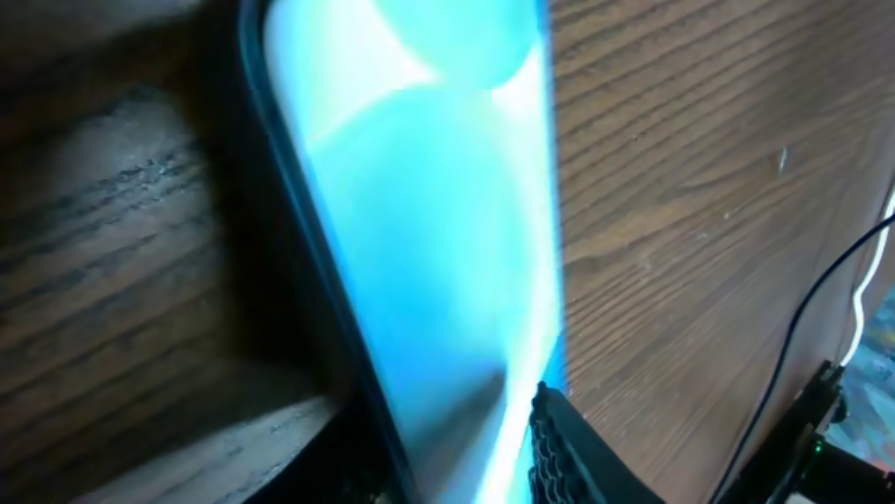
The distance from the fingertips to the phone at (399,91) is 0.06m.
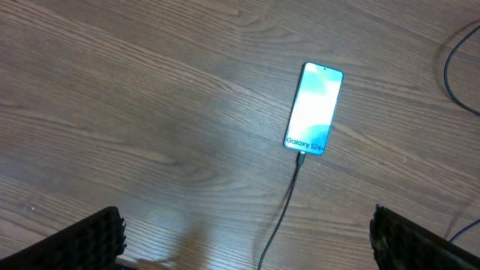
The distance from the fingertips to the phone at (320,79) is 0.39m.
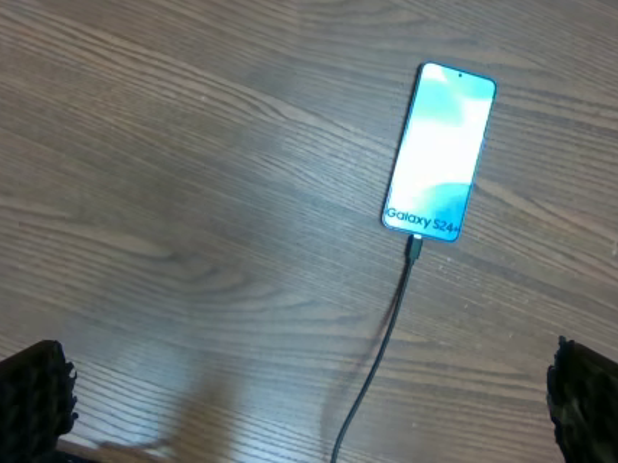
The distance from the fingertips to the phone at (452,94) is 0.39m.
